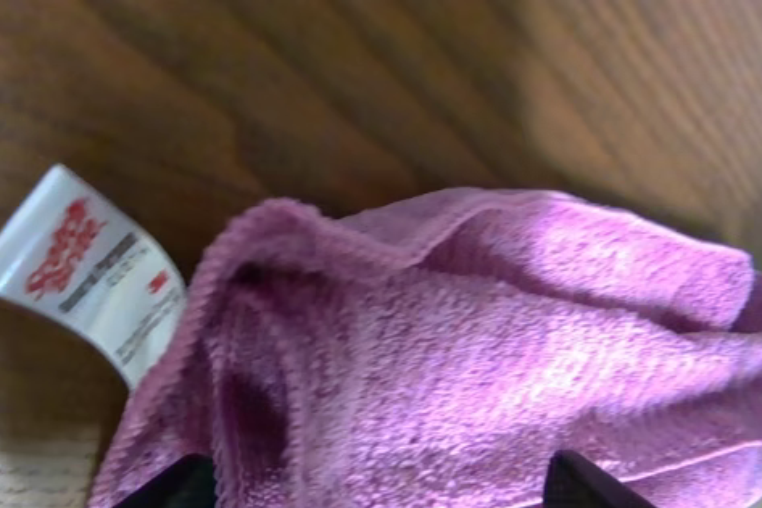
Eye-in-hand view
1. If the arm reached for the image centre instead of the white tag @ (71, 263), which way would it be off from the white tag @ (71, 263), right or left?
Right
2. Assuming grippers parked at each side edge of the image and the closer one picks things up, will the left gripper pick up the white tag @ (71, 263)?
Yes
